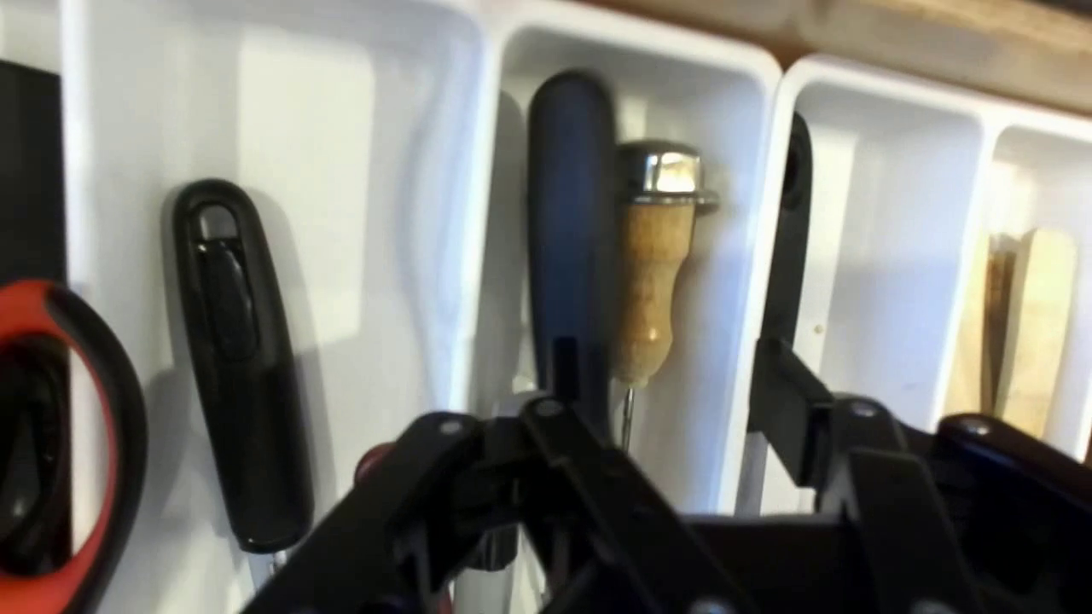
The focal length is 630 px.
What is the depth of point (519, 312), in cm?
22.4
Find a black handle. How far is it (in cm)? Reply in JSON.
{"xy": [567, 230], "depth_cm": 17.5}
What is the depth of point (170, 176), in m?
0.182
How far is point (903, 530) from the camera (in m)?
0.084
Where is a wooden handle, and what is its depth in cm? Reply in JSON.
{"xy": [653, 282], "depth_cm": 20.1}
